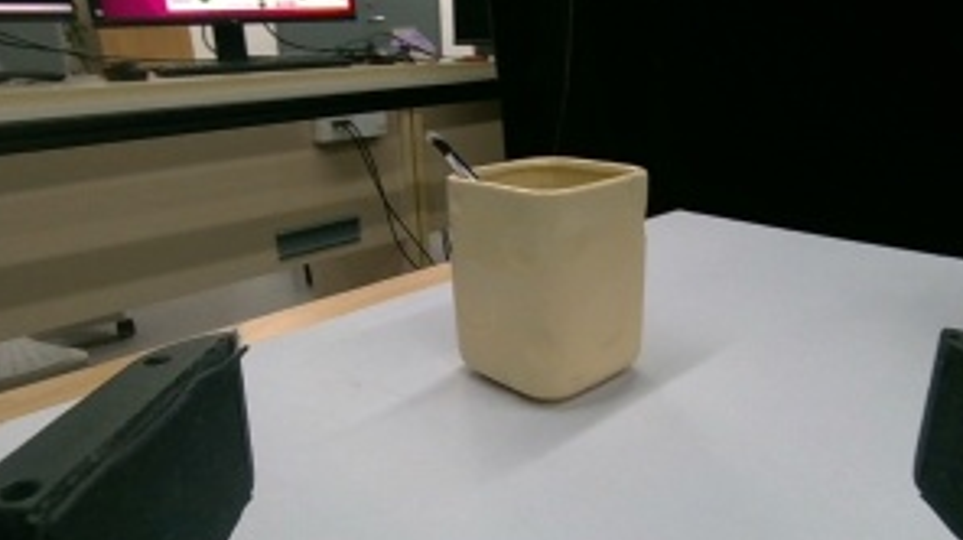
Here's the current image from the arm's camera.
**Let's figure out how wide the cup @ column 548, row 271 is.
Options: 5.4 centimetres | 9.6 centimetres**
9.6 centimetres

